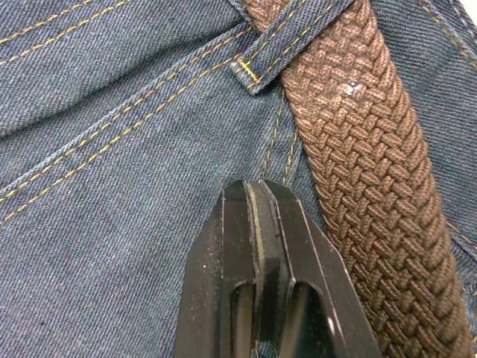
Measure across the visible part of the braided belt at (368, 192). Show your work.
Actual size ≈ 3.1 cm
Opposite edges: (321, 207), (432, 173)
Apparent size = √((432 - 321)² + (207 - 173)²) = 116 px
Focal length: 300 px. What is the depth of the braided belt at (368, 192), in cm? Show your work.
Distance from the camera = focal length · actual size / apparent size = 300 · 3.1 / 116 = 8.0 cm
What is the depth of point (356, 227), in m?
0.084
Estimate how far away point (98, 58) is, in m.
0.089
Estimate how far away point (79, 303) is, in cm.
9.0
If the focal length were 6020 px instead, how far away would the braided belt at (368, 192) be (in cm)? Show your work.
Distance from the camera = focal length · actual size / apparent size = 6020 · 3.1 / 116 = 160.9 cm
